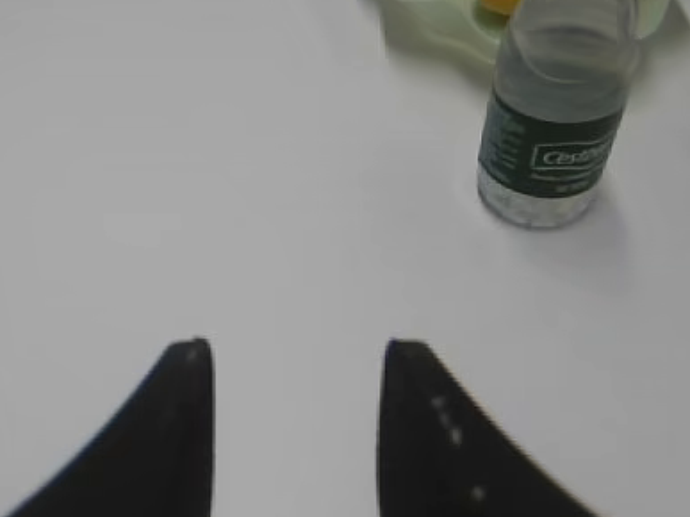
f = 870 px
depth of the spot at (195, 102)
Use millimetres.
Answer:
Approximately 517 mm.
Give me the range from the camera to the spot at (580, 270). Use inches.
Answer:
Its depth is about 17.6 in.
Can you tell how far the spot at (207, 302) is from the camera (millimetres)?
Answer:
Somewhere near 428 mm.
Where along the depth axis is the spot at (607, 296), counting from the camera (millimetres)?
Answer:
Somewhere near 438 mm.
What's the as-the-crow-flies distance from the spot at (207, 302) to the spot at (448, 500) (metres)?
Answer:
About 0.352 m, straight-line.
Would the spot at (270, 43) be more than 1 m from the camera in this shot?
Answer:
no
